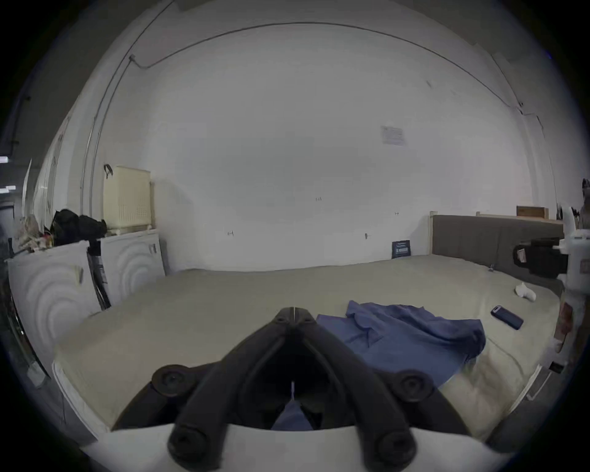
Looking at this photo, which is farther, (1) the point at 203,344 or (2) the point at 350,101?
(2) the point at 350,101

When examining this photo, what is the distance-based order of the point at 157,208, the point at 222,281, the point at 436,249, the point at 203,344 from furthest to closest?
the point at 157,208
the point at 436,249
the point at 222,281
the point at 203,344

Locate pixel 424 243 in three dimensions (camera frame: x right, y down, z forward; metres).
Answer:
(1.094, 0.055, 1.220)

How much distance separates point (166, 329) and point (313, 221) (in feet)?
3.463

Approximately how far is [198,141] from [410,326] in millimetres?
1721

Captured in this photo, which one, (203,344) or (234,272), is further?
(234,272)

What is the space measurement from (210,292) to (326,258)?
801 mm

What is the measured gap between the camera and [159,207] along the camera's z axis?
121.3 centimetres

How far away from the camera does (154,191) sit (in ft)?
3.924

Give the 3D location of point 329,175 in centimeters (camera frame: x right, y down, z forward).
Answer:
(24.6, -43.4, 118.0)

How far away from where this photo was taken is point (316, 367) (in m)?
0.069

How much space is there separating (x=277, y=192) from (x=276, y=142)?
15.08 inches

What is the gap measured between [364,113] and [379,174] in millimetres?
536

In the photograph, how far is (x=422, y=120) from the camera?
3.588 ft

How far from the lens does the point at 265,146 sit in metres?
1.158

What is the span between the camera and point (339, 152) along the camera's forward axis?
1.161 metres

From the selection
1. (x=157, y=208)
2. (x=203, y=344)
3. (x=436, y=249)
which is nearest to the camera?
(x=203, y=344)

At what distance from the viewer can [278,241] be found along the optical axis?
4.028ft

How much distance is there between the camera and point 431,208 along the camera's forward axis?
119.1 cm

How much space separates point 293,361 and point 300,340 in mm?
14

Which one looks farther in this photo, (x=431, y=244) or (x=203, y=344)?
(x=431, y=244)

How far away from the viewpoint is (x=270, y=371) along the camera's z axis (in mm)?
68

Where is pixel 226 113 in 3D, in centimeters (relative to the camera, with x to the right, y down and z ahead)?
(-56.6, -100.6, 112.0)
